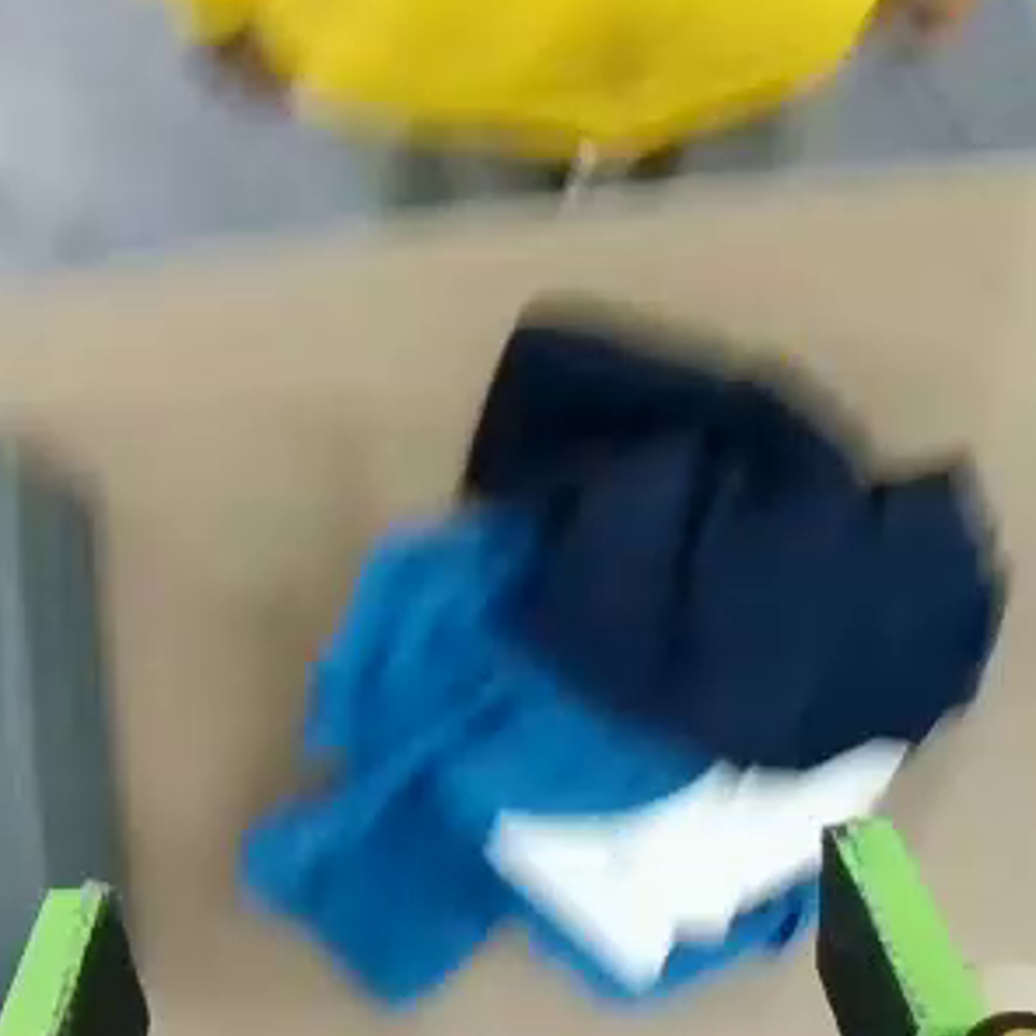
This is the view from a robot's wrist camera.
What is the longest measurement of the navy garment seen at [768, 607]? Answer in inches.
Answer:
roughly 9.5 inches
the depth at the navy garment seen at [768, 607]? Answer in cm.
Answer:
roughly 46.7 centimeters
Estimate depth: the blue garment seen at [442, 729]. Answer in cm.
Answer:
roughly 48.4 centimeters
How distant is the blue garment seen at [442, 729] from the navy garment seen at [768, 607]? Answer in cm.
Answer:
roughly 13.3 centimeters
